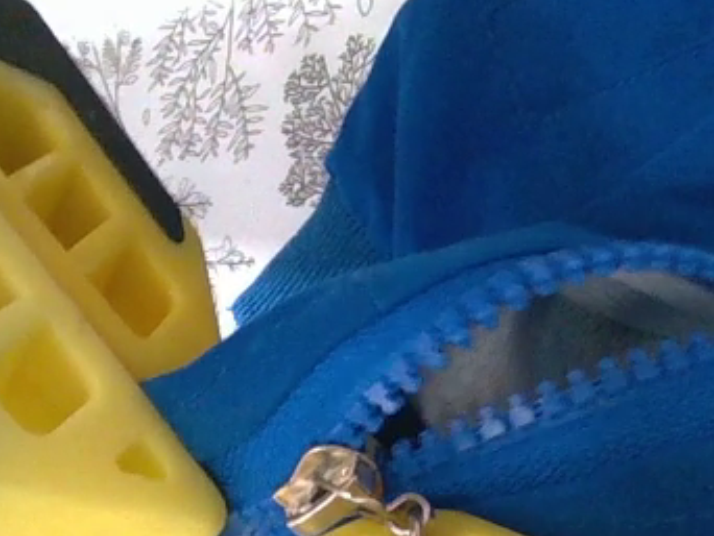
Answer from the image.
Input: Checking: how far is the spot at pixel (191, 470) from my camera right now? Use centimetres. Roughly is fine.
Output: 10
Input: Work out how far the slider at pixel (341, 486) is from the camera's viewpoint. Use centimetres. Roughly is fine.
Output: 9
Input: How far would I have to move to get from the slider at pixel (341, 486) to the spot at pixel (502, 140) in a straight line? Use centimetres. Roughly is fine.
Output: 8
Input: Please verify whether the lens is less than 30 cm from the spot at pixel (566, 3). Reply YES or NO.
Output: YES
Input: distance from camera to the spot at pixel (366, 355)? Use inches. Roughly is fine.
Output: 4
